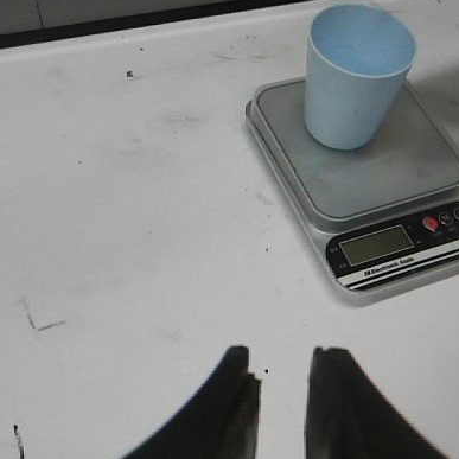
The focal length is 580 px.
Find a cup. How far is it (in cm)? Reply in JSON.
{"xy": [361, 49], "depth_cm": 43.6}
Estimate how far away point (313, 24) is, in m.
0.397
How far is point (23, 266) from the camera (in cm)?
40.3
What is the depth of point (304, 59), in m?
0.566
